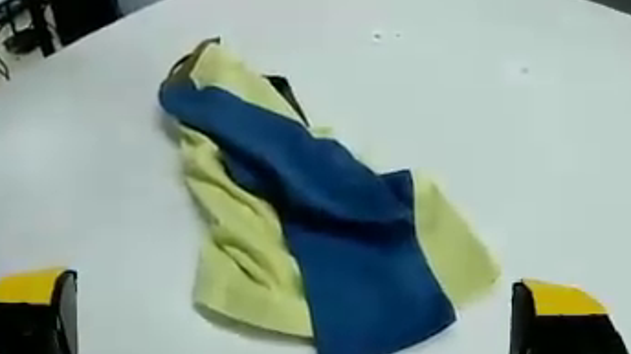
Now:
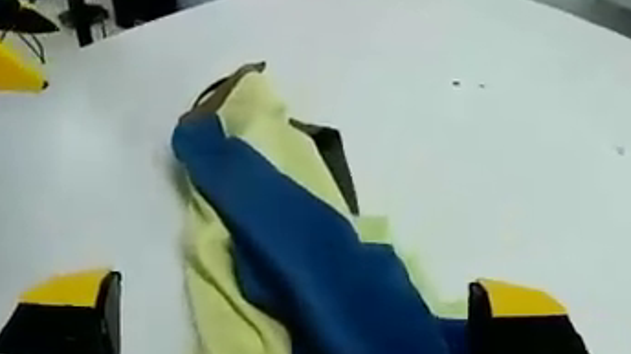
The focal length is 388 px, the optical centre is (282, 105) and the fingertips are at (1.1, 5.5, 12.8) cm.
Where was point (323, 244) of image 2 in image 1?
[288, 142]
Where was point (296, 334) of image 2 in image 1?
[280, 204]
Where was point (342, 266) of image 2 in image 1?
[304, 152]
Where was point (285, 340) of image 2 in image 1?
[272, 211]
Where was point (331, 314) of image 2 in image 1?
[304, 182]
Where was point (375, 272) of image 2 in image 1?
[328, 153]
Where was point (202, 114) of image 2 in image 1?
[178, 79]
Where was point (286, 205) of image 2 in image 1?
[256, 122]
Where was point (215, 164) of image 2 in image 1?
[197, 105]
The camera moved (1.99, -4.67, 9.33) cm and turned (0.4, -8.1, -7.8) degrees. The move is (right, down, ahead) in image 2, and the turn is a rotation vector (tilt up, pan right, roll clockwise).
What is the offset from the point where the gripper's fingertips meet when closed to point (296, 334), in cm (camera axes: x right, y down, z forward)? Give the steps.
Same point in image 1: (280, 204)
Lens distortion: too large to triangulate
Depth ≈ 18.0 cm
Right of the camera ≈ 0.7 cm
Down from the camera ≈ 12.2 cm
From the fingertips = (right, down, depth) - fingertips = (0.7, 12.2, 18.0) - (1.1, 5.5, 12.8) = (-0.4, 6.7, 5.2) cm
Between the fingers? no
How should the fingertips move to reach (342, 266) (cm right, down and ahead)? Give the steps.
Same point in image 1: (304, 152)
Lens distortion: too large to triangulate
Depth ≈ 20.0 cm
Right of the camera ≈ 3.3 cm
Down from the camera ≈ 9.0 cm
From the fingertips = (right, down, depth) - fingertips = (3.3, 9.0, 20.0) - (1.1, 5.5, 12.8) = (2.2, 3.5, 7.2) cm
Between the fingers? no
